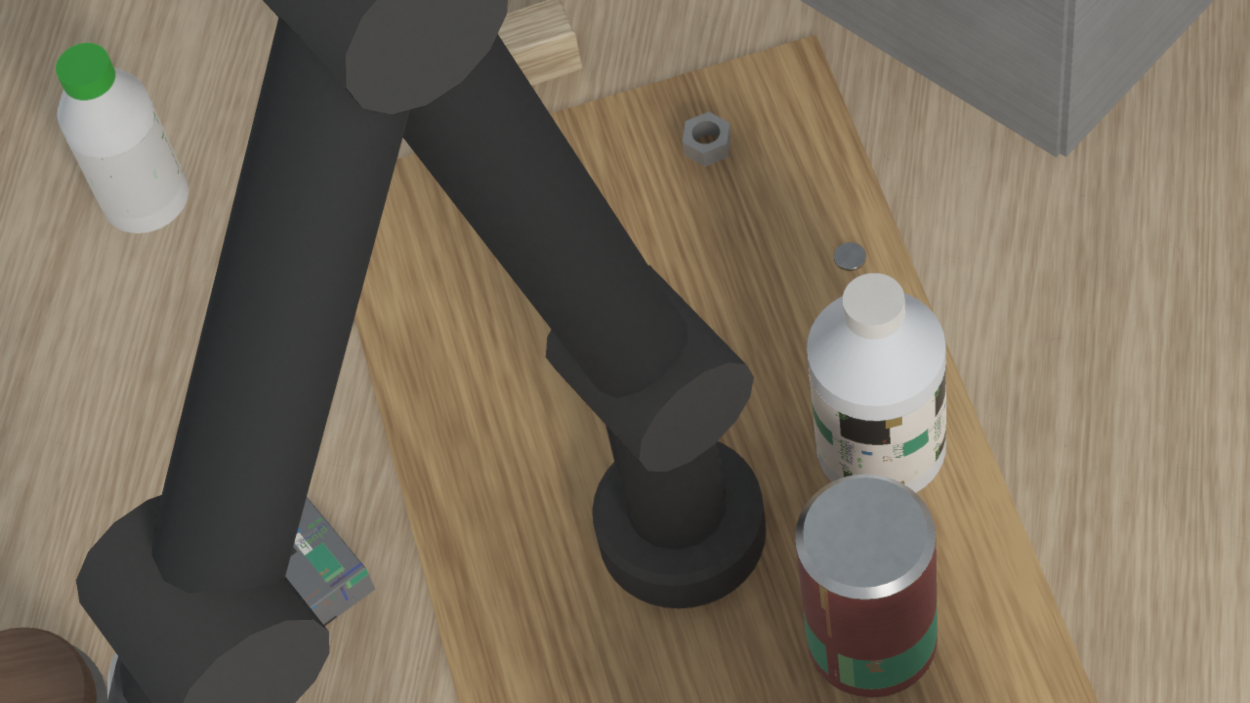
the can at (868, 584) z distance from camera: 118 cm.
the nut at (705, 128) camera depth: 147 cm.
true distance the point at (9, 565) to the coin at (850, 256): 49 cm.
the coin at (850, 256) depth from viewpoint: 141 cm.
measured depth of the bottle at (878, 385): 124 cm.
farther item, the point at (901, 545) vs the point at (180, 377): The point at (180, 377).
the point at (759, 382) depth (from camera): 138 cm.
